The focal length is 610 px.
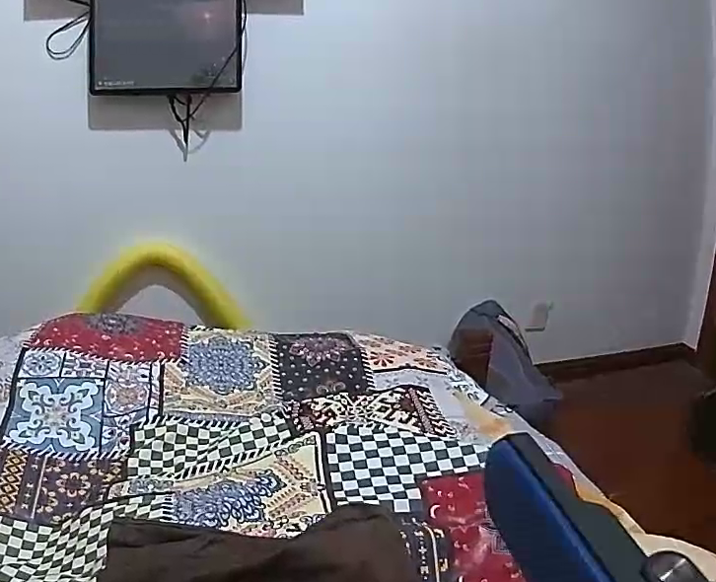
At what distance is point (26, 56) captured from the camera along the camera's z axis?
1.367 m

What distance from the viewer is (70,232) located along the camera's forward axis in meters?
1.541

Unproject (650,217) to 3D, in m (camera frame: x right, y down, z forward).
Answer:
(1.159, -0.268, 2.172)

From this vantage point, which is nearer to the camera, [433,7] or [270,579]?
[270,579]

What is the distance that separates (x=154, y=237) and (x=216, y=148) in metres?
0.305

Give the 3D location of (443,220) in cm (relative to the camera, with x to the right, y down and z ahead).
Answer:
(27.1, -21.7, 188.5)

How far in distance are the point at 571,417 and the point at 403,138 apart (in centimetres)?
108.5

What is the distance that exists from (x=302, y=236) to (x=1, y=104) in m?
0.942

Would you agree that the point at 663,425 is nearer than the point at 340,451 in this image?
No

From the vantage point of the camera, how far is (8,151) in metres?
1.423

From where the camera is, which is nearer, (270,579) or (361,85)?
(270,579)

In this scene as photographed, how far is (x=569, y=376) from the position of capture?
7.294 feet

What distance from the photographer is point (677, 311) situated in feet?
7.804

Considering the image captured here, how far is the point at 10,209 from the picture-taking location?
1469mm

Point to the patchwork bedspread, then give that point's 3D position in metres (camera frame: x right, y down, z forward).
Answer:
(232, 418), at (-0.166, 0.174, 0.796)

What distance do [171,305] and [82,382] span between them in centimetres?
90.8

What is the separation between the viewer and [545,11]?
1792 millimetres

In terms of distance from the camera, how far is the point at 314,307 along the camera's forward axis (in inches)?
72.29
